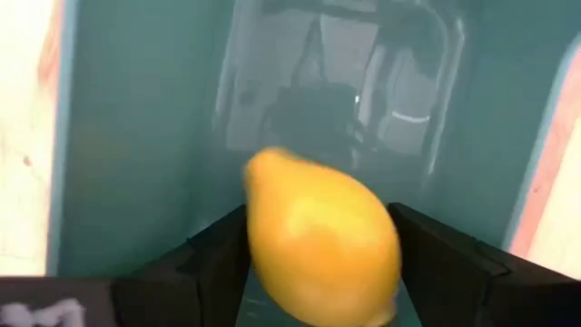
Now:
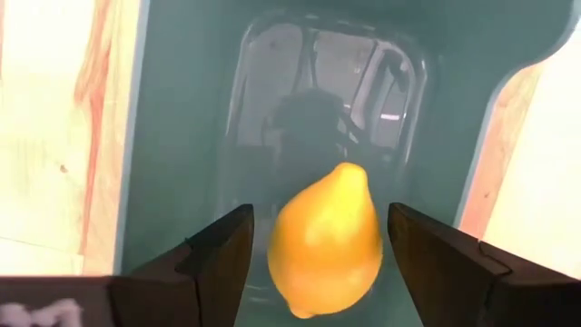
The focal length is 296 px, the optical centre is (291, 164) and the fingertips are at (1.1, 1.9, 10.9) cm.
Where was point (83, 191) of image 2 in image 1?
[48, 188]
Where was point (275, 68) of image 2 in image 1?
[274, 51]
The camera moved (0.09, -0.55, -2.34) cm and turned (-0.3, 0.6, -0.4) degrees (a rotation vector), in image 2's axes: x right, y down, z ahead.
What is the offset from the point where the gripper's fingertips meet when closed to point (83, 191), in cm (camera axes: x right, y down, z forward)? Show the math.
In image 1: (48, 188)
Lens distortion: small
Corrected for the turn = (48, 188) rotated by (0.3, -0.6, 0.4) degrees = (43, 185)
Parallax in x = 43 - 83 = -40 px
Pixels from centre = 43 - 291 = -248 px
Depth = (focal length × move right - pixels from centre × move ahead) / parallax = (296 × 0.09 - (-248) × (-2.34)) / (-40) = (26.64 - 580.32) / (-40) = -553.68 / (-40) = 13.8 cm
Right of the camera = (x - centre x) × depth / focal length = (83 - 291) × 13.8 / 296 = -9.7 cm
Down from the camera = (y - centre y) × depth / focal length = (191 - 164) × 13.8 / 296 = 1.3 cm
Offset = (right, down, depth) - fingertips = (-9.7, 1.3, 13.8) - (1.1, 1.9, 10.9) = (-10.8, -0.6, 2.9) cm
If I closed now, would that point be between the fingertips? no
